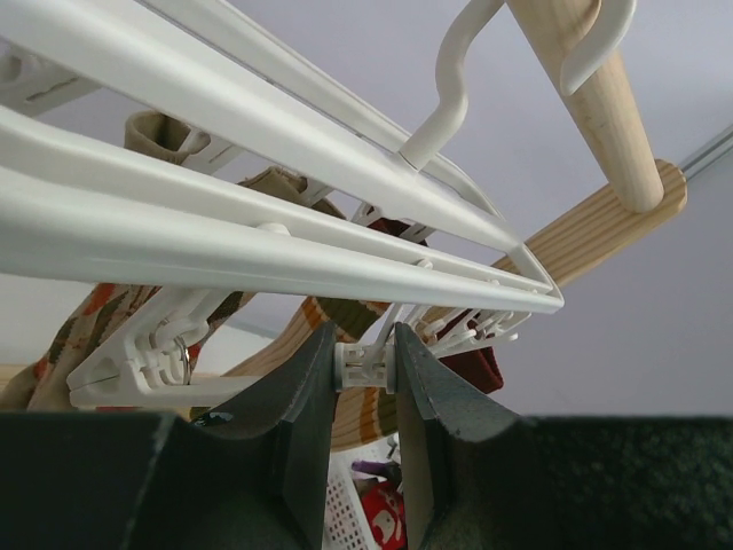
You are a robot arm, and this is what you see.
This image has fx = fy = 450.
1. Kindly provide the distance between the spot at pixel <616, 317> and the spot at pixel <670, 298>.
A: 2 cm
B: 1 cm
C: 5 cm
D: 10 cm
D
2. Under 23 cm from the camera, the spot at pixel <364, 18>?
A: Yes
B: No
B
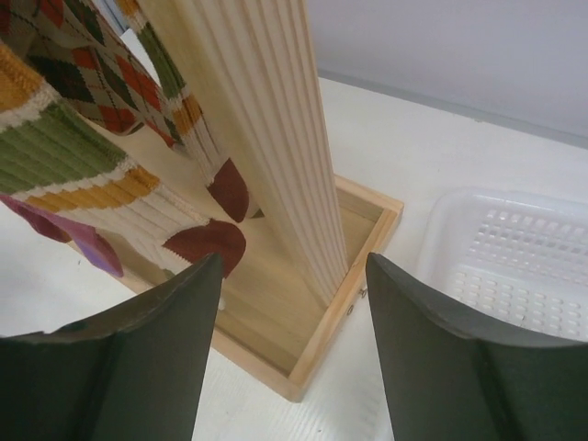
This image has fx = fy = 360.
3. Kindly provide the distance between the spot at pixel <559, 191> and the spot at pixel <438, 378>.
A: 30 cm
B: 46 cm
B
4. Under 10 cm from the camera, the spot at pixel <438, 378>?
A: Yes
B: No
A
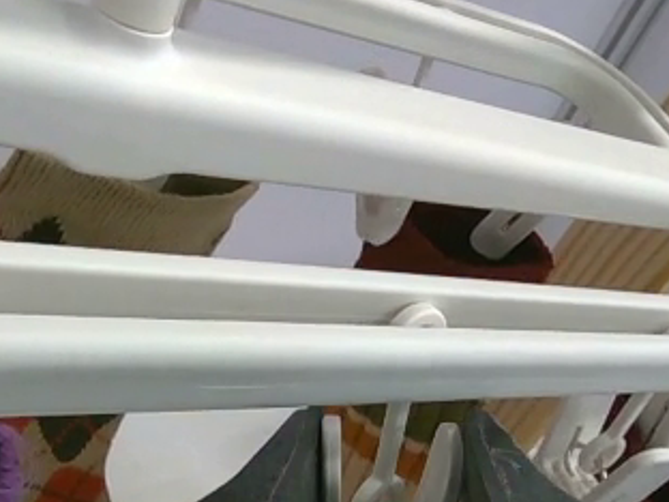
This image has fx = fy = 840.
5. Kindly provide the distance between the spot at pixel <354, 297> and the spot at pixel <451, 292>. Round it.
2 cm
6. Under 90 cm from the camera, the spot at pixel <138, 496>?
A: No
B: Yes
B
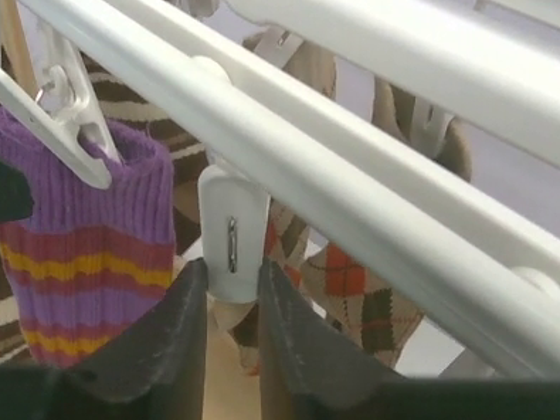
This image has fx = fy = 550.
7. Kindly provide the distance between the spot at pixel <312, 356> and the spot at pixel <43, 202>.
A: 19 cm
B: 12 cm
B
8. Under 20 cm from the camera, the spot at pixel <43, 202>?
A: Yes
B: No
A
